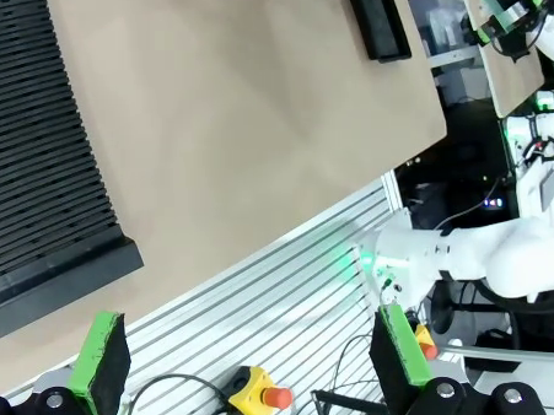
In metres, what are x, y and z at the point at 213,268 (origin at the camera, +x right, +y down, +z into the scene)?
(-0.081, 0.078, 0.563)

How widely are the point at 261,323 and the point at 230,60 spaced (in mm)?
468

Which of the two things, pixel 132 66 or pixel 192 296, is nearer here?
pixel 132 66

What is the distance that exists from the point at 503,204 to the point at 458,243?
220.3 cm

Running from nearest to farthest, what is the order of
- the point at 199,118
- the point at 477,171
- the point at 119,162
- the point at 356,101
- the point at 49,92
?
the point at 49,92
the point at 119,162
the point at 199,118
the point at 356,101
the point at 477,171

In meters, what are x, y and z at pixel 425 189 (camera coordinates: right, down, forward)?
(0.746, -0.086, 2.153)

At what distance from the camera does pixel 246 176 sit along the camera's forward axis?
60.9 cm

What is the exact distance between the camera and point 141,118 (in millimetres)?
507

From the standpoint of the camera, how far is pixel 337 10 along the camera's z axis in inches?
30.62

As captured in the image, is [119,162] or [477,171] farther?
[477,171]

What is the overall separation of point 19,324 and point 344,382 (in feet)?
2.547

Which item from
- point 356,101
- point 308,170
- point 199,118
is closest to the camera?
point 199,118

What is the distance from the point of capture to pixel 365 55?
0.825m

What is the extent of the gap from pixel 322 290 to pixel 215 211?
424mm

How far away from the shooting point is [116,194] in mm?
480

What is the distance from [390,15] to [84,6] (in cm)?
65.9

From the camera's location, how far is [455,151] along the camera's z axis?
1.991 meters

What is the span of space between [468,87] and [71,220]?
10.026 ft

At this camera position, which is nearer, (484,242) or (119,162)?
(119,162)

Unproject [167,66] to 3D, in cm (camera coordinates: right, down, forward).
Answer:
(-13.8, -17.8, 53.4)

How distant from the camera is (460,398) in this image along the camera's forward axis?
0.098 meters

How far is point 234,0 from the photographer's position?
2.010 feet

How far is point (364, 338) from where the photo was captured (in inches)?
39.79
